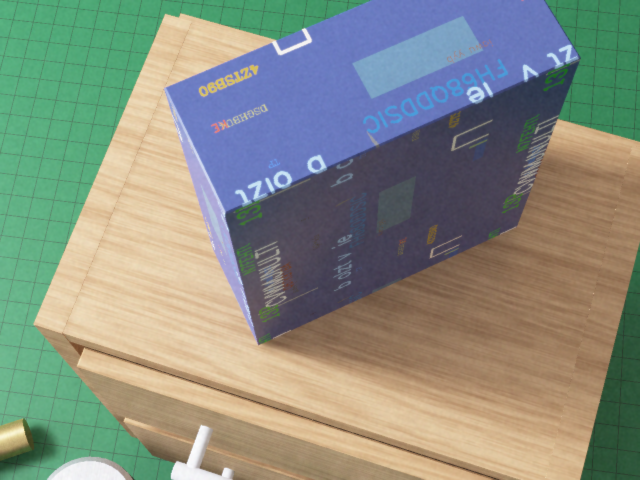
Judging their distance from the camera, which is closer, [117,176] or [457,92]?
[457,92]

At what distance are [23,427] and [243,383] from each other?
14.13 inches

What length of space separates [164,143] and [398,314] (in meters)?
0.171

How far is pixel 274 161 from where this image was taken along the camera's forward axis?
1.567 ft

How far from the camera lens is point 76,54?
1.087 metres

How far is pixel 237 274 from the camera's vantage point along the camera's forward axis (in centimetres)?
55.6

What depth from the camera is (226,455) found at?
80.7 centimetres

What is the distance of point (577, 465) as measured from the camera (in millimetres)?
628

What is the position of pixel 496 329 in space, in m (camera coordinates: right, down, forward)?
(0.097, 0.049, 0.656)

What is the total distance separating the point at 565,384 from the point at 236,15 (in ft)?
1.889

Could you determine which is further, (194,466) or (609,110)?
(609,110)

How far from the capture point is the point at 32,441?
960 millimetres

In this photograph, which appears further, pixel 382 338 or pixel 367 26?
pixel 382 338

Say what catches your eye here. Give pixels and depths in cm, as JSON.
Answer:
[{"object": "box", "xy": [369, 147], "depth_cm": 47.9}]

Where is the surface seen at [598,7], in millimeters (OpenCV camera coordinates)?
(256, -213, 1094)

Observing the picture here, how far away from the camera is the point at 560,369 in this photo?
2.123 feet

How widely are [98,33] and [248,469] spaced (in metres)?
0.462

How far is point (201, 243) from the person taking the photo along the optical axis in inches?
26.63
